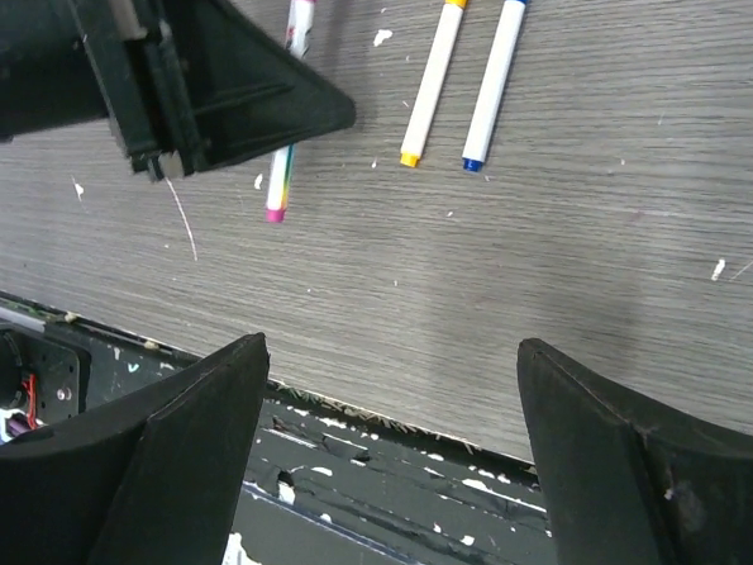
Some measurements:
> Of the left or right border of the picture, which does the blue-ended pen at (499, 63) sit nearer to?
right
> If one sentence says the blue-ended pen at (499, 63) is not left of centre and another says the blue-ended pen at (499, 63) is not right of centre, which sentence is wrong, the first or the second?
the second
